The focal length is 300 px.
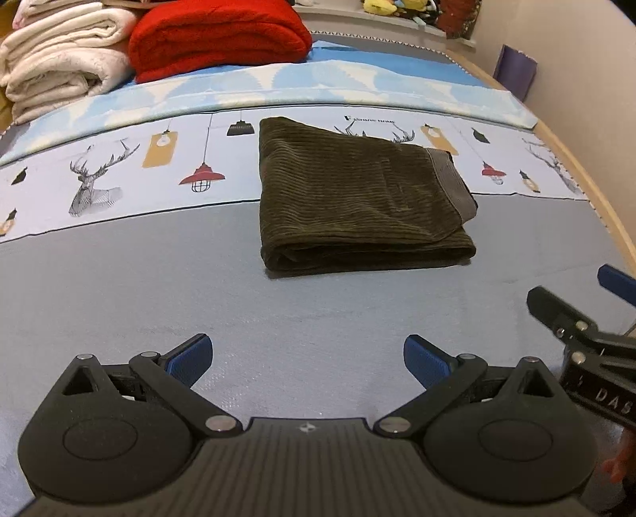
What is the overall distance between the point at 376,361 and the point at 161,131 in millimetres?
621

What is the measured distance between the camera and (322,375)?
0.317m

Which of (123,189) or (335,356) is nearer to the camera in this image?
(335,356)

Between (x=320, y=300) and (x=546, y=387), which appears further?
(x=320, y=300)

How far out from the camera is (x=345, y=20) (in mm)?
1023

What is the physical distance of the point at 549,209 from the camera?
0.530 m

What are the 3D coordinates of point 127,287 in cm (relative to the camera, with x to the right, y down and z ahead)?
(-25.5, 3.1, 35.0)

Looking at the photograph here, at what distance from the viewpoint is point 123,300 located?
1.116 ft

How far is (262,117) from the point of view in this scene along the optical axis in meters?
0.596

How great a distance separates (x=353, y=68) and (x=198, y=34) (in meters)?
0.493

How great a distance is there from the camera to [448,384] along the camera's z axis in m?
0.075

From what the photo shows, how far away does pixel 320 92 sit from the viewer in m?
0.676

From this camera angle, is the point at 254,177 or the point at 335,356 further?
the point at 254,177

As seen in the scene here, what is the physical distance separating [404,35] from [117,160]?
1415 mm

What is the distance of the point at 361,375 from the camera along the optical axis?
319mm

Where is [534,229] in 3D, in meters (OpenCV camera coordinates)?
(0.469, -0.074, 0.484)

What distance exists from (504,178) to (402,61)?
72.1 centimetres

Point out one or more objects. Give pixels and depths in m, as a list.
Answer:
- pants [358,199]: 0.409 m
- bed [119,286]: 0.349 m
